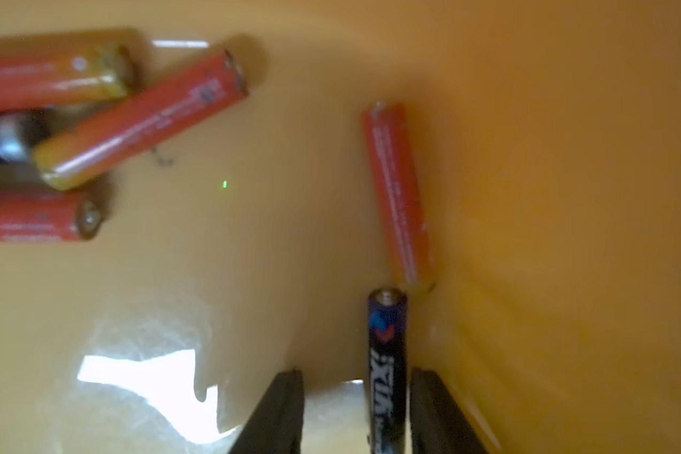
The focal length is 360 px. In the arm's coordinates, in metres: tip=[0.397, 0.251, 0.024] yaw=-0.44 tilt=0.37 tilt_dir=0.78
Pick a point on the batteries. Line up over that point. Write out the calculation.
Batteries: pixel (141, 121)
Going straight down, the gripper lands at: (354, 380)
Offset right in the picture: about -0.046 m
Offset up in the picture: about 0.066 m
Picture right, in the arm's axes = (cos(yaw), sin(yaw)) = (cos(-0.44), sin(-0.44)) = (0.905, -0.426)
Picture up, in the arm's axes = (-sin(yaw), cos(yaw)) = (0.426, 0.905)
Move = offset right * picture right + offset up * picture up = -0.046 * (0.905, -0.426) + 0.066 * (0.426, 0.905) = (-0.014, 0.079) m
Target = tip + move = (0.397, 0.251) + (-0.014, 0.079) = (0.383, 0.330) m
Distance to move = sqrt((-0.014)^2 + 0.079^2) = 0.080 m
Already lined up (within 0.02 m)? 0.080 >= 0.02, so no
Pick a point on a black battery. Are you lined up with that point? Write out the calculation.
Black battery: pixel (387, 376)
Going straight down, the gripper lands at: (354, 380)
Offset right in the picture: about 0.007 m
Offset up in the picture: about 0.008 m
Picture right, in the arm's axes = (cos(yaw), sin(yaw)) = (cos(-0.44), sin(-0.44)) = (0.905, -0.426)
Picture up, in the arm's axes = (-sin(yaw), cos(yaw)) = (0.426, 0.905)
Move = offset right * picture right + offset up * picture up = 0.007 * (0.905, -0.426) + 0.008 * (0.426, 0.905) = (0.010, 0.004) m
Target = tip + move = (0.397, 0.251) + (0.010, 0.004) = (0.407, 0.255) m
Distance to move = sqrt(0.010^2 + 0.004^2) = 0.011 m
Lined up (within 0.02 m)? 0.011 < 0.02, so yes
